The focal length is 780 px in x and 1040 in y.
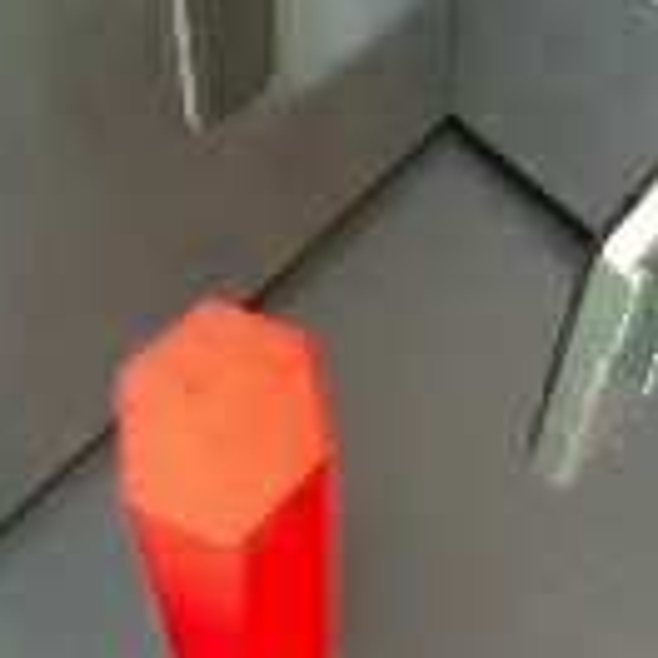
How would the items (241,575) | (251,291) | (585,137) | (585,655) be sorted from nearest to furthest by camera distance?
1. (241,575)
2. (585,655)
3. (251,291)
4. (585,137)

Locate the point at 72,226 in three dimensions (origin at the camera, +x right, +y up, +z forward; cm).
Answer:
(-9.0, 2.7, 27.6)

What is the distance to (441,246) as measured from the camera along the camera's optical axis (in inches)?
13.43

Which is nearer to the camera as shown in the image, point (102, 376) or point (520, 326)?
point (102, 376)

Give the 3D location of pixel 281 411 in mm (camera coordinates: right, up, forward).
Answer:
(-11, -14, 176)

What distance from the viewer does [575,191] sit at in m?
0.340

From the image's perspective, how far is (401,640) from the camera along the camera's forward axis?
0.254 meters

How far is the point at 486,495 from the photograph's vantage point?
282mm

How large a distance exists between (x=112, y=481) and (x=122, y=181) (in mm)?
81

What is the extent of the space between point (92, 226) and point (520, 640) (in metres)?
0.183

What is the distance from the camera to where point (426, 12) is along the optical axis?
1.167 ft

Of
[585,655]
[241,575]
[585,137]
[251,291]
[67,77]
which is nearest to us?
[241,575]

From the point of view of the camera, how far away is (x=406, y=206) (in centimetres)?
35.3

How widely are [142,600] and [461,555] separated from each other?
0.362 feet

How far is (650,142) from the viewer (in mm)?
325

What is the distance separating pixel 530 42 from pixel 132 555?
0.772 ft

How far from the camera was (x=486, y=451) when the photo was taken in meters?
0.291

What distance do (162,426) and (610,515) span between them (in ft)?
0.582

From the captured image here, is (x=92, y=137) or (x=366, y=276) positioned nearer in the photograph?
(x=92, y=137)

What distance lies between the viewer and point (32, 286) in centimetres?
26.9

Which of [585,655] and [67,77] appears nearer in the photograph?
[585,655]

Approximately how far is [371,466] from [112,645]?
102 mm

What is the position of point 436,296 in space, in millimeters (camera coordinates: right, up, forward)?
(45, 10, 327)
